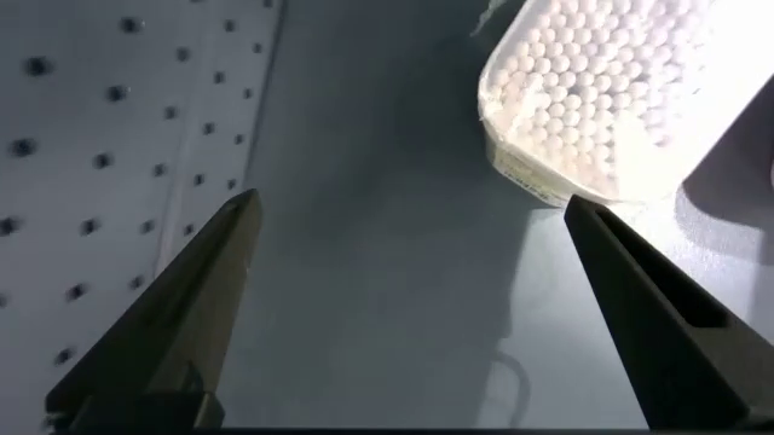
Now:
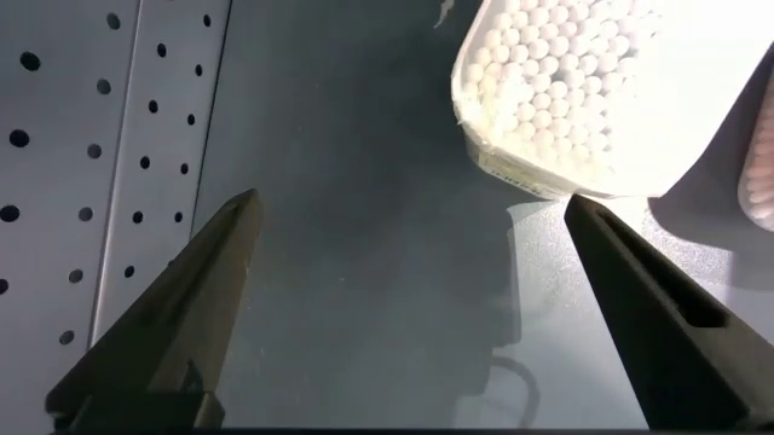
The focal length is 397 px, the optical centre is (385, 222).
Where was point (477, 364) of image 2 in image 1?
[508, 332]
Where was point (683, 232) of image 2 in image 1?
[715, 210]
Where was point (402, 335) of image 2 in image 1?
[436, 302]
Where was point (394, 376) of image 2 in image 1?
[428, 342]
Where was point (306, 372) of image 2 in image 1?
[342, 336]
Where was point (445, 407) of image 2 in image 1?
[476, 373]
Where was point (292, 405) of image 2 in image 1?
[326, 367]
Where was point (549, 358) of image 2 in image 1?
[580, 327]
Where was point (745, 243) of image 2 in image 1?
out of view
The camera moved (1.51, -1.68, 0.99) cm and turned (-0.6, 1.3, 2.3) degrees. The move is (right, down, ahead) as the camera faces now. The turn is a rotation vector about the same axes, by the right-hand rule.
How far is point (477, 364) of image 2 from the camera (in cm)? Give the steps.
Match in image 1: (508, 332)
Lens distortion: small
Corrected for the turn = (508, 332) rotated by (0.6, -1.3, -2.3) degrees = (502, 322)
Parallax in y = 322 - 364 = -42 px
Pixels from centre = 322 - 222 = 100 px
Depth = (focal length * move down - pixels from centre * move ahead) / parallax = (397 * (-1.68) - 100 * 0.99) / (-42) = (-666.96 - 99) / (-42) = -765.96 / (-42) = 18.2 cm
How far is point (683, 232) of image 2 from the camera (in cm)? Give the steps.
Match in image 1: (715, 210)
Lens distortion: small
Corrected for the turn = (715, 210) rotated by (0.6, -1.3, -2.3) degrees = (699, 193)
Parallax in y = 193 - 232 = -39 px
Pixels from centre = 193 - 222 = -29 px
Depth = (focal length * move down - pixels from centre * move ahead) / parallax = (397 * (-1.68) - (-29) * 0.99) / (-39) = (-666.96 - (-28.71)) / (-39) = -638.25 / (-39) = 16.4 cm
